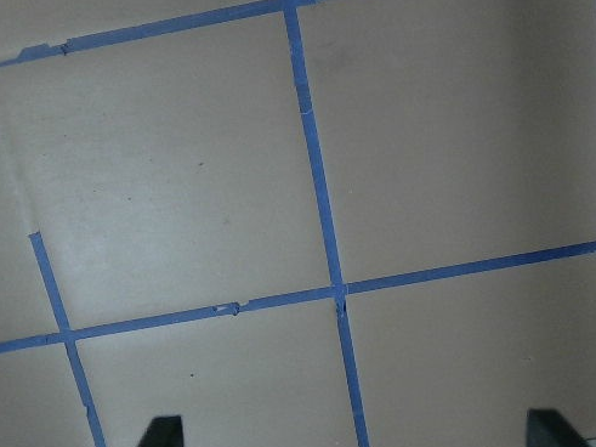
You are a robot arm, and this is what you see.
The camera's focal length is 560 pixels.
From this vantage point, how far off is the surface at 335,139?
The surface at 335,139 sits about 45.8 cm away.
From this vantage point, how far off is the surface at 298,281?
The surface at 298,281 sits about 49.1 cm away.
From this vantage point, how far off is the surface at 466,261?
The surface at 466,261 sits about 48.3 cm away.
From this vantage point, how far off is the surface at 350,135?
The surface at 350,135 sits about 45.7 cm away.
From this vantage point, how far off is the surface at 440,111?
The surface at 440,111 sits about 45.0 cm away.
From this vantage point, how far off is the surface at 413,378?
The surface at 413,378 sits about 51.4 cm away.
